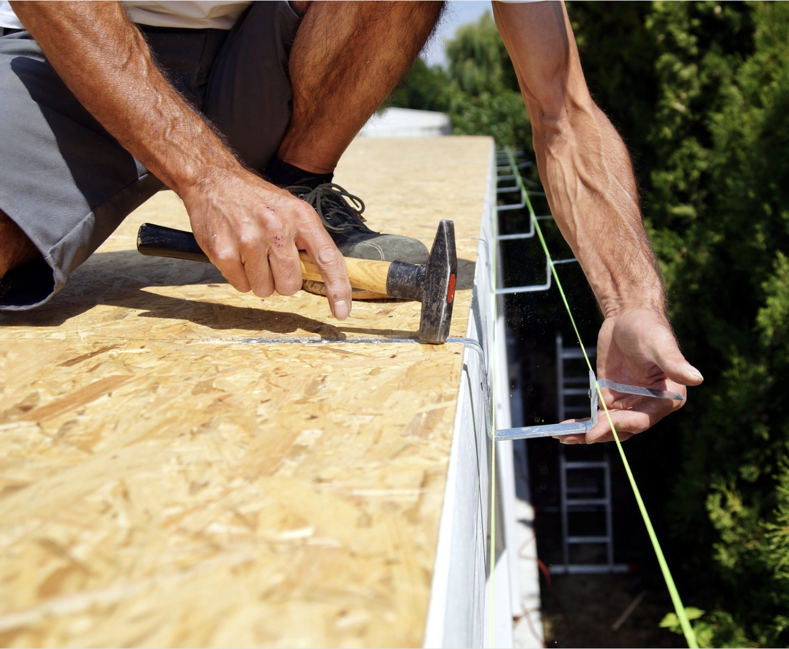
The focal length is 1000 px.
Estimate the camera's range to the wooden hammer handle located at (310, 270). 94.8 centimetres
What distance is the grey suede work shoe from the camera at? 109.1 centimetres
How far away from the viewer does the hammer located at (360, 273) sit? 96.4 centimetres
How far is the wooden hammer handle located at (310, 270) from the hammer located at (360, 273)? 5.0 centimetres
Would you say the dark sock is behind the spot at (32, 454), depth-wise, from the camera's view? yes
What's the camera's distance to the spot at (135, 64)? 91.6 centimetres
